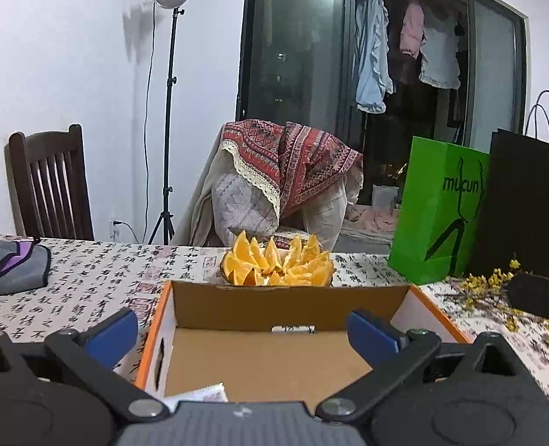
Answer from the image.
Which one is closer to the lens, the open cardboard box at column 334, row 303 or the dark chair at column 47, row 184, in this image? open cardboard box
Which one is closer to the lens, the white snack packet at column 202, row 394 or the draped chair at column 281, row 184, in this image? white snack packet
Which one is closer to the lens, the point at column 8, row 356 or the green bag at column 440, row 210, in this image? point at column 8, row 356
Which one is closer to the lens, the point at column 192, row 175 or the point at column 182, row 296, in this image? point at column 182, row 296
Which one is closer to the lens, the point at column 162, row 222 or the point at column 118, row 11, in this image? point at column 118, row 11
Which one is closer to the lens, the point at column 391, row 59 or the point at column 173, row 210, in this image? point at column 173, row 210
Tell me the distance between the green bag at column 440, row 210 and the dark chair at column 47, row 184. Use mm. Number only. 991
